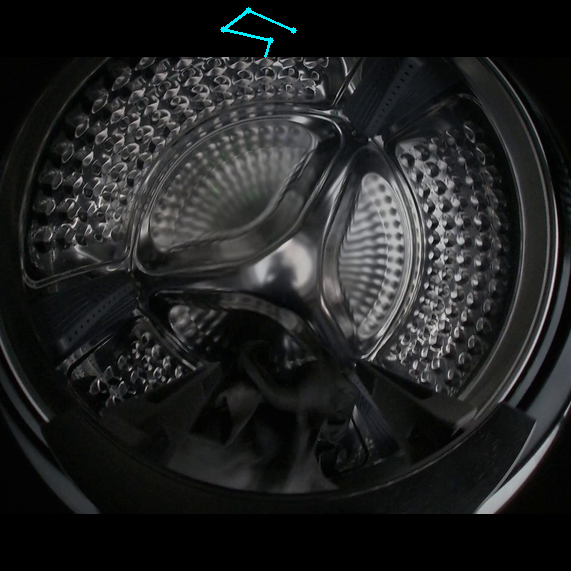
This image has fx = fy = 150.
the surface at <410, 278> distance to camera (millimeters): 247
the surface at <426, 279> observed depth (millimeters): 220
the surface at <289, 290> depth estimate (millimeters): 190
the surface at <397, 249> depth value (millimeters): 238
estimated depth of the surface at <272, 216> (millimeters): 176
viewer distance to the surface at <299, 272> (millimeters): 184
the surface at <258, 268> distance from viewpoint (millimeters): 184
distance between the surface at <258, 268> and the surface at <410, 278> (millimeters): 282
